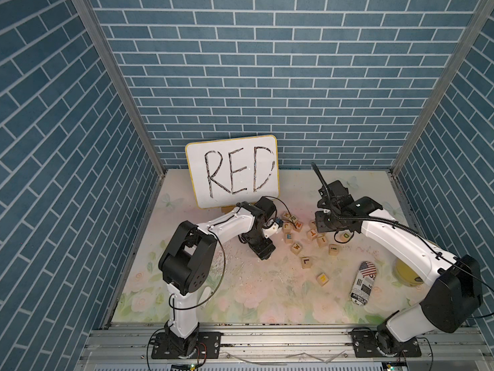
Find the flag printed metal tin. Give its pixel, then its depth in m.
(367, 272), 0.876 m
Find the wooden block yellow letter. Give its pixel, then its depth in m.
(322, 279), 0.858 m
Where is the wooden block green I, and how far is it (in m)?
(333, 248), 0.938 m
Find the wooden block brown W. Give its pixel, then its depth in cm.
(295, 247), 93.7 cm
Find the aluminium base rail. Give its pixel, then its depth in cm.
(250, 356), 74.4 cm
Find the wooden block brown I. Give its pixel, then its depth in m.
(322, 241), 0.960 m
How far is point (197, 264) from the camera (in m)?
0.499
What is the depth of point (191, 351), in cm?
68.2
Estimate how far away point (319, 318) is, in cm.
80.9
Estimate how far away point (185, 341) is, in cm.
63.4
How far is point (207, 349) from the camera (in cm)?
74.0
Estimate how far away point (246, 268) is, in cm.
91.6
